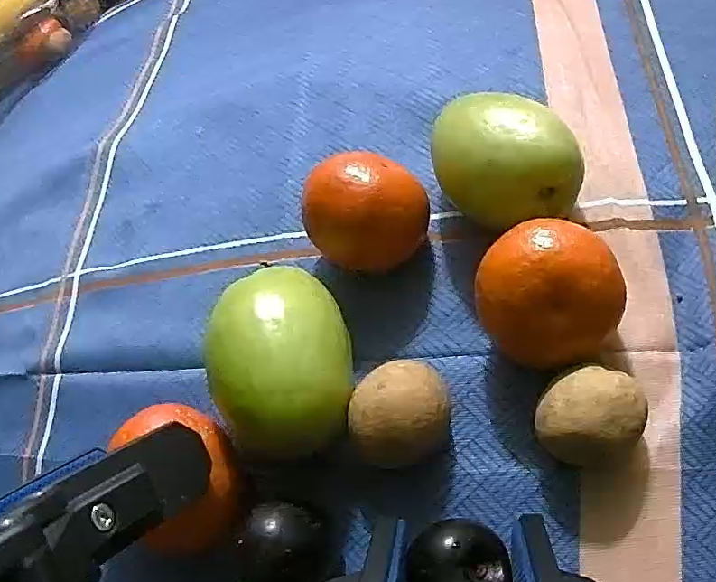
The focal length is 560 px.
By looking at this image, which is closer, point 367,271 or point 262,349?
point 262,349

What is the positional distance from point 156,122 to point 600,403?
22.6 cm

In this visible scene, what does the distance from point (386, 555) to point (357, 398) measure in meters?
0.041

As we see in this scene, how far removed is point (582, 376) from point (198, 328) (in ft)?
0.400

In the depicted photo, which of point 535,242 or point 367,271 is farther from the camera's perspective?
point 367,271

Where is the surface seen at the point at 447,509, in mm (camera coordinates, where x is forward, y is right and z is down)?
(130, 22, 54)

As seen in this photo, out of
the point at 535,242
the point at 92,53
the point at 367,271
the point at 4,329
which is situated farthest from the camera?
the point at 92,53

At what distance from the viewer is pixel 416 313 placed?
15.7 centimetres

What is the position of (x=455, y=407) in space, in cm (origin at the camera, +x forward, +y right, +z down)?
(14.1, 2.5, 3.0)

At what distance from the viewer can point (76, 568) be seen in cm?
9.1

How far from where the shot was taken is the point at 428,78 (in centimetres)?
19.3

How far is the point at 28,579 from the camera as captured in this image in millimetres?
77

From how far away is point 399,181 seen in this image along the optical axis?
148 millimetres

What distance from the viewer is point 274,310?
0.133 metres

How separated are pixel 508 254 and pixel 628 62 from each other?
0.109 metres

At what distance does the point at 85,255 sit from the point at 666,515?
0.233 meters

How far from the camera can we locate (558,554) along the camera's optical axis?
0.380 ft

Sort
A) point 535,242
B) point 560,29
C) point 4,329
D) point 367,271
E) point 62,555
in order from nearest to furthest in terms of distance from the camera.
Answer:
point 62,555 → point 535,242 → point 367,271 → point 560,29 → point 4,329

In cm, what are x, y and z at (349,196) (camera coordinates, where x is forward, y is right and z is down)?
(14.5, -0.3, -2.5)

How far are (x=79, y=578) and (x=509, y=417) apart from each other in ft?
0.358

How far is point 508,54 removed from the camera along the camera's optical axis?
0.188m

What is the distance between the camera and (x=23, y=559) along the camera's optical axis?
78 millimetres

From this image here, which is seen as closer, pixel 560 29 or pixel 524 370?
pixel 524 370
